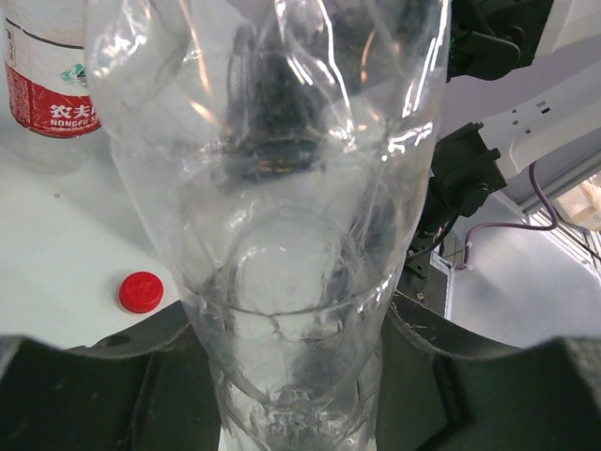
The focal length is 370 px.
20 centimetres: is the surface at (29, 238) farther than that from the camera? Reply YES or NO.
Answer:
YES.
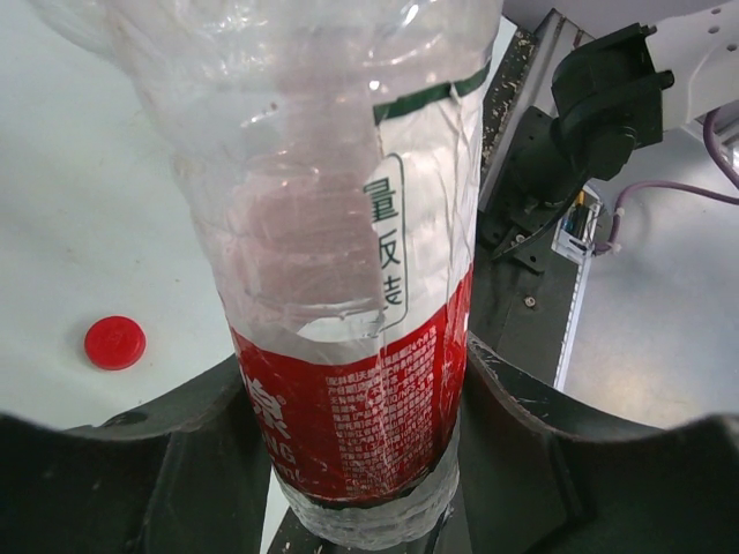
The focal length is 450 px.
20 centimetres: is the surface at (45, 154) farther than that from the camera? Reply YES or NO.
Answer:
YES.
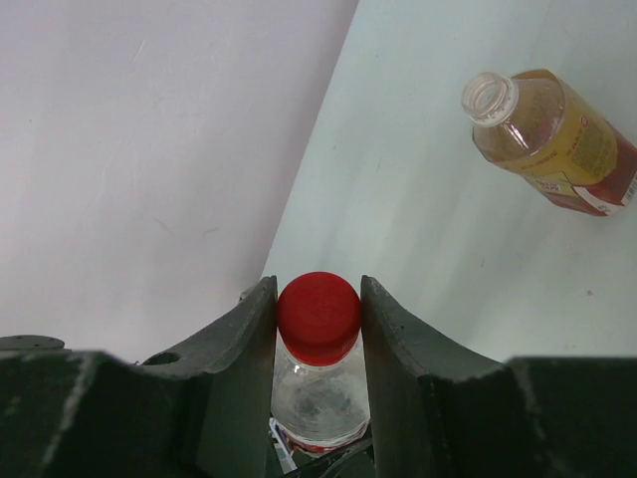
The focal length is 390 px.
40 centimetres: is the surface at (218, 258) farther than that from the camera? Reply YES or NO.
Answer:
YES.
